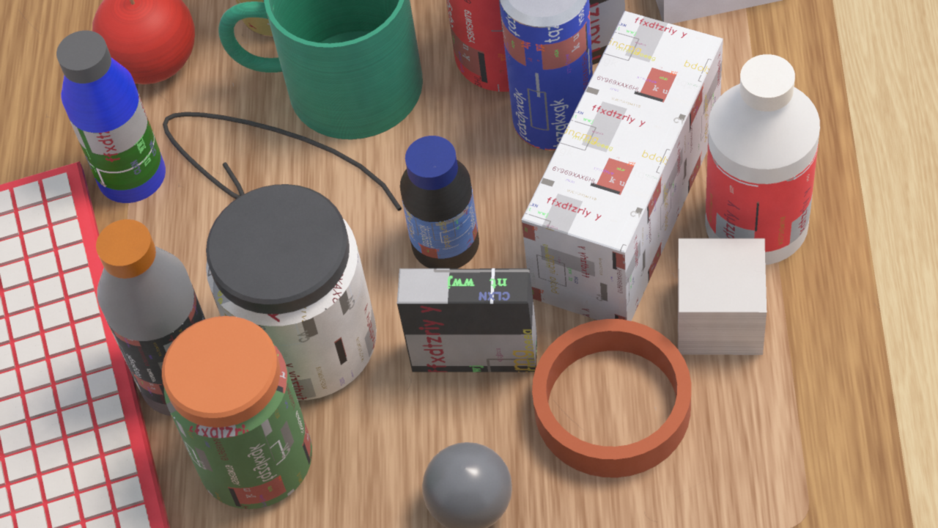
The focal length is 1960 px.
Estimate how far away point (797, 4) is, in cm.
130.4
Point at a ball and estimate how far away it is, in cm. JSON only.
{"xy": [467, 486], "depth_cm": 108.3}
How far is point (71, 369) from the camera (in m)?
1.182
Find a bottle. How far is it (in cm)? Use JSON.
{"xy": [143, 302], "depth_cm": 107.8}
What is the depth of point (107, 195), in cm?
126.3
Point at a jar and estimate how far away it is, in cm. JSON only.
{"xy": [237, 412], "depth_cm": 104.4}
